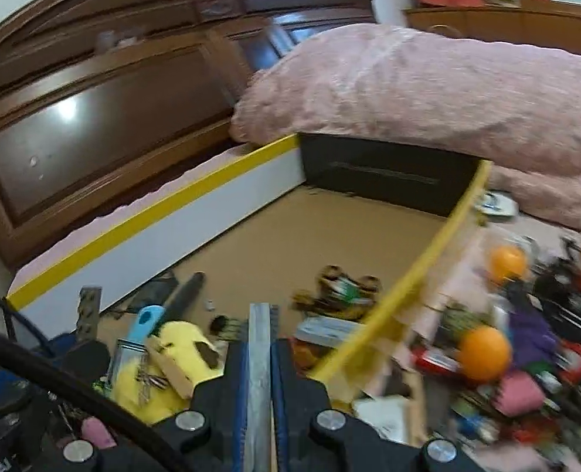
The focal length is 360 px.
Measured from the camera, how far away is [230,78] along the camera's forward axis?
95.1 cm

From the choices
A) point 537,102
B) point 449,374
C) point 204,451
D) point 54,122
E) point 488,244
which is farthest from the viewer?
point 54,122

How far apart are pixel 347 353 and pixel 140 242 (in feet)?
1.067

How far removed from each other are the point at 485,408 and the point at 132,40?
102.7 centimetres

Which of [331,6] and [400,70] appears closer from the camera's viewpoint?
[400,70]

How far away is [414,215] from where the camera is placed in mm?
474

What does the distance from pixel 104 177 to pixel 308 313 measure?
0.593 meters

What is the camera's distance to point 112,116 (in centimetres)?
73.5

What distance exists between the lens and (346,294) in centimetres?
32.5

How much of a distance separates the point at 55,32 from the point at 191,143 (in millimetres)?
487

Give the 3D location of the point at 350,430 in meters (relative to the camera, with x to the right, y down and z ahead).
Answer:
(0.015, 0.044, 0.073)

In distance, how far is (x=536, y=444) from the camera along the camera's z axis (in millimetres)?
176

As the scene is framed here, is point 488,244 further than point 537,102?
No

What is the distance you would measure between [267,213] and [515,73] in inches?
20.32

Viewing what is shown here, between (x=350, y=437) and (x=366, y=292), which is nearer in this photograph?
(x=350, y=437)

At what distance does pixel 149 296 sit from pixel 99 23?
0.801 meters

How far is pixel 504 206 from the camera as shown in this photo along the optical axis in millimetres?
432

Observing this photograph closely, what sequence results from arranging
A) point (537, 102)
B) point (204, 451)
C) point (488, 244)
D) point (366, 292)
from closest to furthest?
point (204, 451) → point (366, 292) → point (488, 244) → point (537, 102)

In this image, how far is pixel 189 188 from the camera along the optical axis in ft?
1.521

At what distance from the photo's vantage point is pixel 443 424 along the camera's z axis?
0.692 feet

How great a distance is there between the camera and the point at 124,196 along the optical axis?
73.2 centimetres

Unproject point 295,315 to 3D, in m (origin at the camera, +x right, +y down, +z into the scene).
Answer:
(0.006, 0.078, 0.348)

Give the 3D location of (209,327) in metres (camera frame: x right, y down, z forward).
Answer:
(-0.080, 0.091, 0.345)
